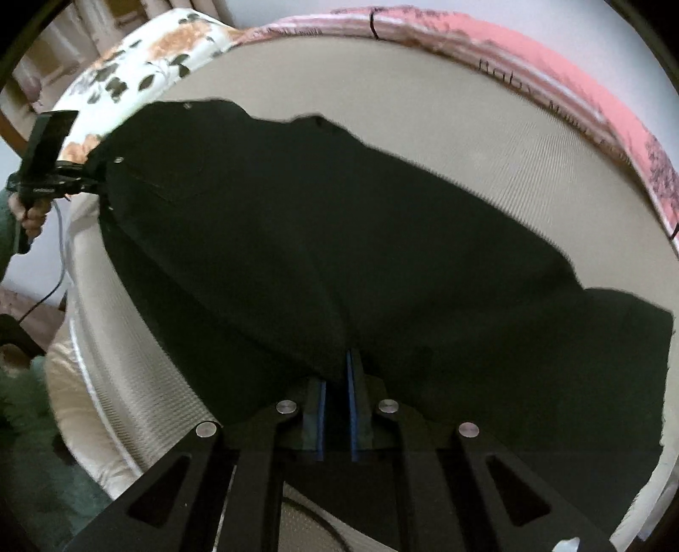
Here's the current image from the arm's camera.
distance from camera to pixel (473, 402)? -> 12.1 cm.
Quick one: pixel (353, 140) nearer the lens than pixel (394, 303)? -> No.
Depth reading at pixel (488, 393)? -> 12.2 cm.
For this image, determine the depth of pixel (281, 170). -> 18.9 cm.
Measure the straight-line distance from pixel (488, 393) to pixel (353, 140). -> 21.3 cm.
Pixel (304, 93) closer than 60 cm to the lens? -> Yes.
